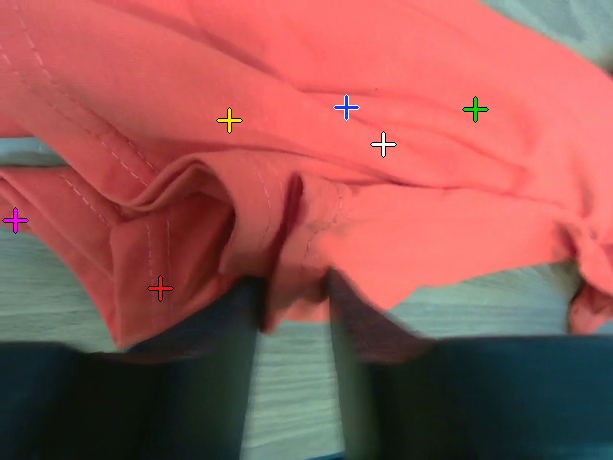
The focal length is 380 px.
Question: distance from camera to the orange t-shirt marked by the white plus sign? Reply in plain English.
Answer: From where the picture was taken, the orange t-shirt marked by the white plus sign is about 15.1cm away.

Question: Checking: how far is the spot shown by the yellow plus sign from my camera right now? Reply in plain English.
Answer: The camera depth at the spot shown by the yellow plus sign is 11.4cm.

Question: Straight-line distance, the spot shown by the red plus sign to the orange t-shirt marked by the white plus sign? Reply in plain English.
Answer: The orange t-shirt marked by the white plus sign lies at a distance from the spot shown by the red plus sign of about 10.0cm.

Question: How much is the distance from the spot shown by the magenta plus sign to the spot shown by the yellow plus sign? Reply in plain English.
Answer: Between the spot shown by the magenta plus sign and the spot shown by the yellow plus sign, the distance is 7.4cm.

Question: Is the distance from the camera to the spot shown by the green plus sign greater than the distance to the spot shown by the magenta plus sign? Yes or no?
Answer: Yes.

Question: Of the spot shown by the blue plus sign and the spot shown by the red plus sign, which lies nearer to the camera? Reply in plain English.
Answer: Comparing the spot shown by the blue plus sign and the spot shown by the red plus sign, the smaller distance from the camera belongs to the spot shown by the red plus sign.

